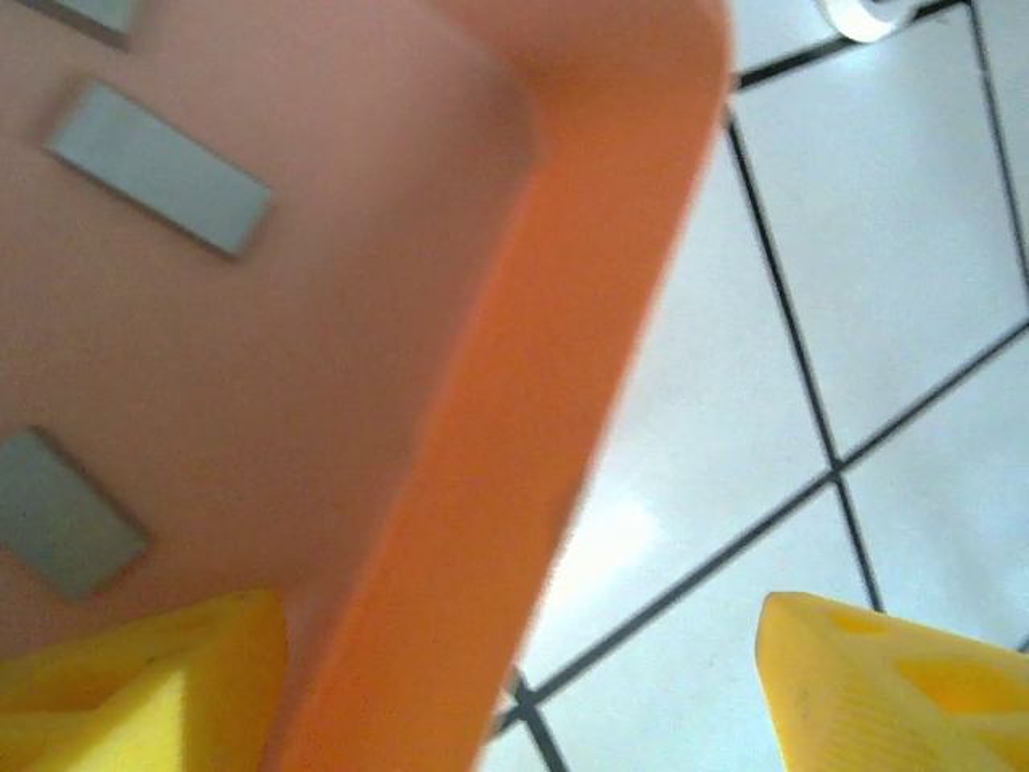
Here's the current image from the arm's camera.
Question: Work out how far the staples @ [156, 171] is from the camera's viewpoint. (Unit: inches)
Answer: 3.7 inches

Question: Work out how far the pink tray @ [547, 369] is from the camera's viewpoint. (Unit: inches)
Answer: 3.9 inches

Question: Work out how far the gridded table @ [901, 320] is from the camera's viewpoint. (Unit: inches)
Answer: 6.9 inches

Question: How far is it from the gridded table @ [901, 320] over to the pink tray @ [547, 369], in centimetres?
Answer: 12.9 centimetres

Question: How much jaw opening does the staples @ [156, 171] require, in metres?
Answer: 0.012 metres

